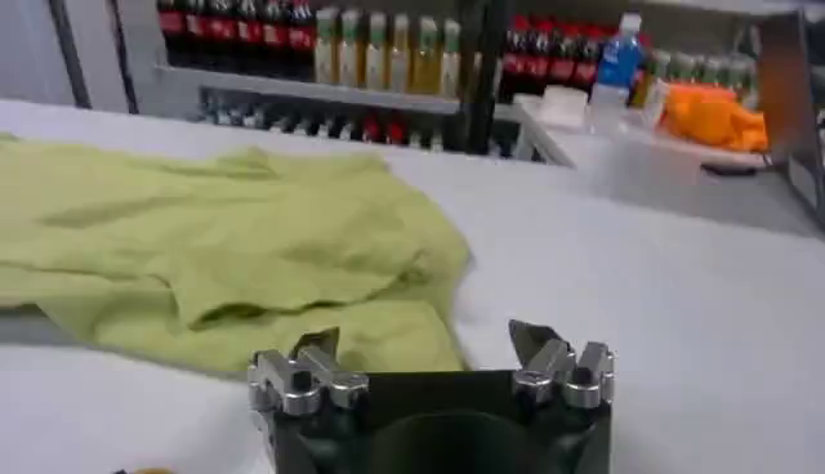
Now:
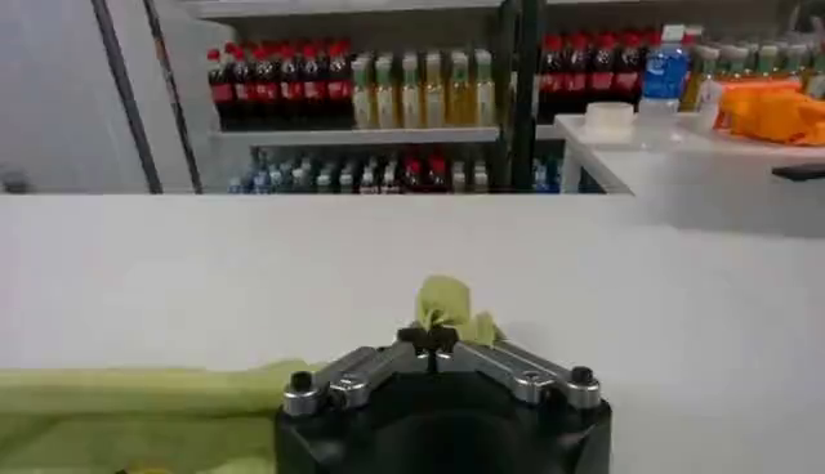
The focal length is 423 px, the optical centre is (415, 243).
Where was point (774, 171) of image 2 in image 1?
[703, 166]
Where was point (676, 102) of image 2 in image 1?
[626, 92]
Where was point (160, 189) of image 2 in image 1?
hidden
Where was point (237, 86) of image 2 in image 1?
[189, 18]
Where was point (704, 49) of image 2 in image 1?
[657, 52]
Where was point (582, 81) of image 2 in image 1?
[543, 67]
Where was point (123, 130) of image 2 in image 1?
[49, 51]
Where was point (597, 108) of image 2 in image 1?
[554, 92]
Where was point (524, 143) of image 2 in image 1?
[481, 121]
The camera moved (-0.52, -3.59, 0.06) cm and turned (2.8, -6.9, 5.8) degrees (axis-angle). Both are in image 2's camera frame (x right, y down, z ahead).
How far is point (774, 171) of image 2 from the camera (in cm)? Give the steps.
Match in image 1: (703, 166)
Lens distortion: small
With the camera's turn undone = (703, 166) rotated by (-2.8, 6.9, -5.8) degrees = (772, 147)
Shift in y = 147 - 171 = -24 px
Pixels from centre = 147 - 243 = -96 px
Depth = (focal length * move down - pixels from centre * move ahead) / shift = (423 * (-3.59) - (-96) * 0.06) / (-24) = (-1518.57 - (-5.76)) / (-24) = -1512.81 / (-24) = 63.0 cm
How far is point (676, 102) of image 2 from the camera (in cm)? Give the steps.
Match in image 1: (626, 92)
Lens distortion: small
With the camera's turn undone = (626, 92) rotated by (-2.8, 6.9, -5.8) degrees = (673, 81)
Shift in y = 81 - 102 = -21 px
Pixels from centre = 81 - 243 = -162 px
Depth = (focal length * move down - pixels from centre * move ahead) / shift = (423 * (-3.59) - (-162) * 0.06) / (-21) = (-1518.57 - (-9.72)) / (-21) = -1508.85 / (-21) = 71.8 cm
